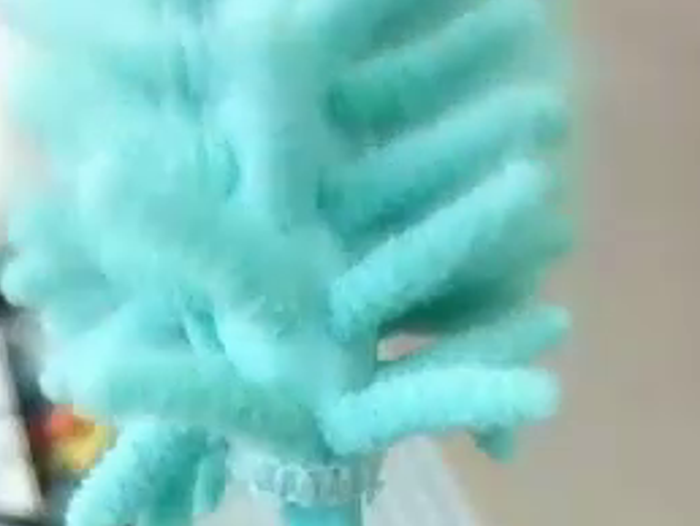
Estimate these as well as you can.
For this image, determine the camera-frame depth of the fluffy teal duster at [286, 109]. 98 mm, roughly.
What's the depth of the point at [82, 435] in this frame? 1145 mm.
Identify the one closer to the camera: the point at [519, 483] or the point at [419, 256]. The point at [419, 256] is closer.
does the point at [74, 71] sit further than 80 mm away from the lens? Yep
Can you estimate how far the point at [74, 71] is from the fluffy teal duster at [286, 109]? Somewhere around 28 mm.
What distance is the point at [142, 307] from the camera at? Its depth is about 109 mm.
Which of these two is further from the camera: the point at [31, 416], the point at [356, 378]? The point at [31, 416], it's more distant.
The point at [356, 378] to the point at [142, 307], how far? ~25 mm
